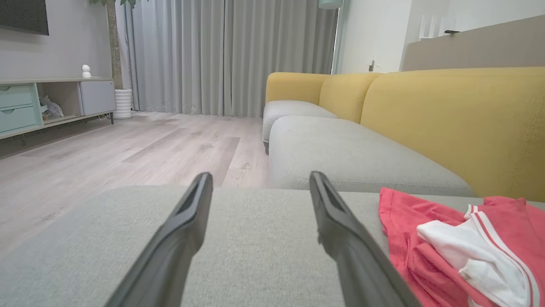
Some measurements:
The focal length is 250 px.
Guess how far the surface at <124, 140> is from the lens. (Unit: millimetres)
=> The camera is 2105 millimetres from the surface at <124, 140>.
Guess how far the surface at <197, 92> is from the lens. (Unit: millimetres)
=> The camera is 3609 millimetres from the surface at <197, 92>.
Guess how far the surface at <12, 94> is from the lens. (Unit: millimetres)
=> The camera is 1498 millimetres from the surface at <12, 94>.
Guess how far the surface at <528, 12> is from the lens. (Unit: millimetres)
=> The camera is 1145 millimetres from the surface at <528, 12>.
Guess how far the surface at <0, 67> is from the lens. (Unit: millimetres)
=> The camera is 1696 millimetres from the surface at <0, 67>.
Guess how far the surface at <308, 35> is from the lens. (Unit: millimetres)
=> The camera is 3478 millimetres from the surface at <308, 35>.
